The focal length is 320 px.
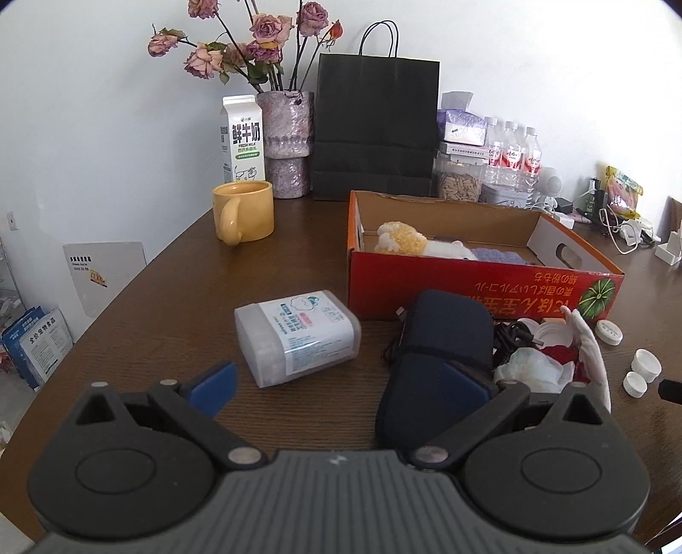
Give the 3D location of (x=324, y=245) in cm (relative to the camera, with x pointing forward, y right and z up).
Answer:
(46.2, -2.1, 5.7)

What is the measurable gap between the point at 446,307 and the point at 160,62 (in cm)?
90.5

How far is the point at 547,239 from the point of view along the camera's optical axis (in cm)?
43.1

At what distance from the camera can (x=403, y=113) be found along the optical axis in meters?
0.581

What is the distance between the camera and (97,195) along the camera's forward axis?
0.778 metres

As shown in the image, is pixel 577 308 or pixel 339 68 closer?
pixel 577 308

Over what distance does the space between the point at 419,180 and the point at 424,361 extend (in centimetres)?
53.6

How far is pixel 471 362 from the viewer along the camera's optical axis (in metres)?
0.198

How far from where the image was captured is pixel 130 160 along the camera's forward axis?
73.2 cm

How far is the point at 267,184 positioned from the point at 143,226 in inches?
23.56

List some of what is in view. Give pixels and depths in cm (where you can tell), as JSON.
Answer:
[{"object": "purple cloth pouch", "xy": [499, 256]}, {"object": "plush toy", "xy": [409, 243], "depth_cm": 33.3}, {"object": "brown table", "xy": [179, 307], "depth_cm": 31.6}]

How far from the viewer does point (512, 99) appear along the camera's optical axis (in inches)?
24.86

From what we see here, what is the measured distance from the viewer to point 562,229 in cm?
39.4

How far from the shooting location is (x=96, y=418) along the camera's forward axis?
68 mm

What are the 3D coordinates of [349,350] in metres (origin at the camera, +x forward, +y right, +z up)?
(0.241, 0.008, -0.051)

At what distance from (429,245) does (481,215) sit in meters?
0.194

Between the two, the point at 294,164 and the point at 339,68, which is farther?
the point at 294,164
